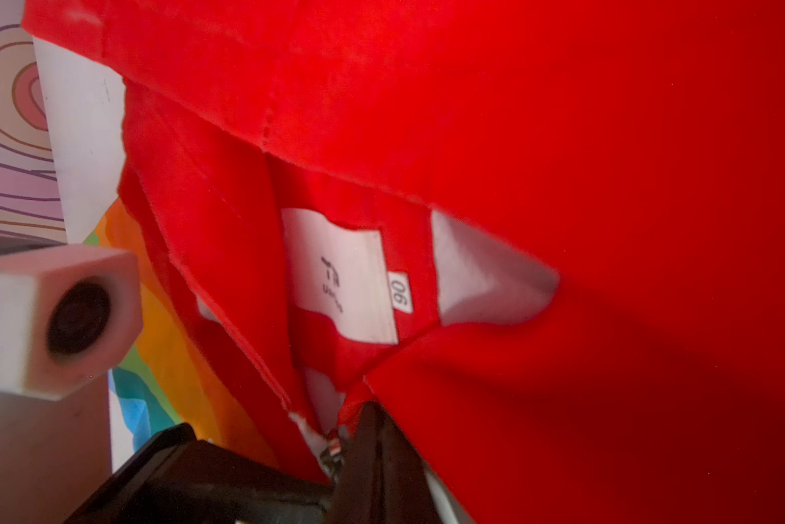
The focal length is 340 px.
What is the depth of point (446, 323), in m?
0.083
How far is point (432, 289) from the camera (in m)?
0.083
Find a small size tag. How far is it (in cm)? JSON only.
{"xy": [398, 280], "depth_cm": 8.8}
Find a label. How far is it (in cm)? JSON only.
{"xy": [337, 265], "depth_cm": 10.0}
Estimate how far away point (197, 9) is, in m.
0.078
